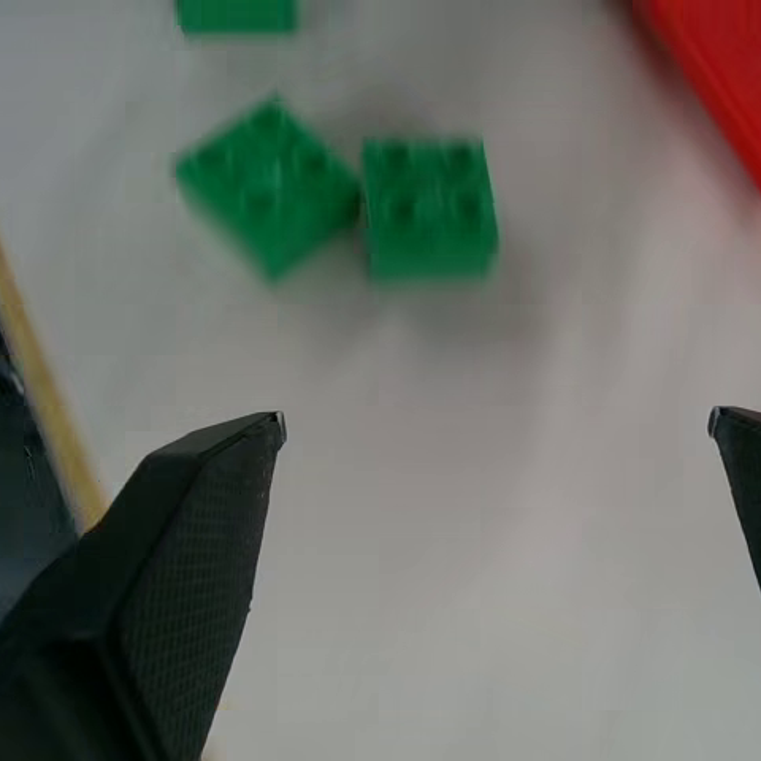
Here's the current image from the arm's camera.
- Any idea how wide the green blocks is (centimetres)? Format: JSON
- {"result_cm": 3.2}
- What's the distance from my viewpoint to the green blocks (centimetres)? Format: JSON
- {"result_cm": 15.9}
